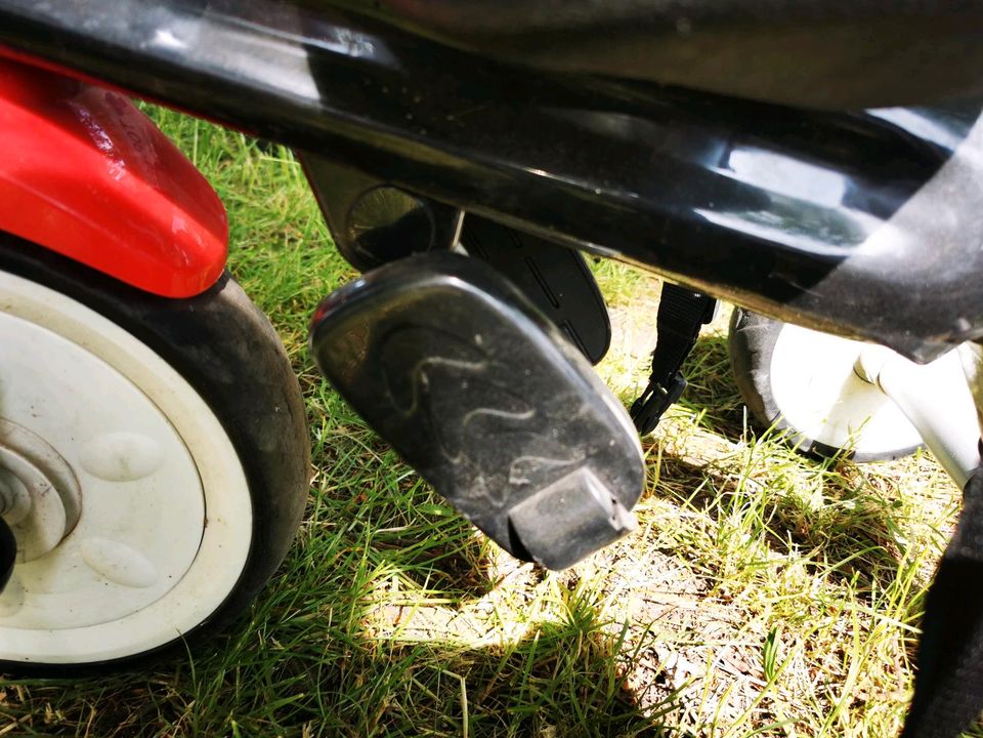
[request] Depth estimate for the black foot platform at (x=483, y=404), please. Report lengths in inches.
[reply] 19.2 in
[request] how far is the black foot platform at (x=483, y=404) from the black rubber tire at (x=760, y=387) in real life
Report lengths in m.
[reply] 0.358 m
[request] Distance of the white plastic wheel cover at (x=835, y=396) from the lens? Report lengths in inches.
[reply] 31.4 in
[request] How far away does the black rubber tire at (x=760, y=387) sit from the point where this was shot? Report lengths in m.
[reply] 0.792 m
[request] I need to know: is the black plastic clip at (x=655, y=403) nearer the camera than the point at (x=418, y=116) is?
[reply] nope
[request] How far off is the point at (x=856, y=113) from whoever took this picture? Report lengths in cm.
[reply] 46.0 cm
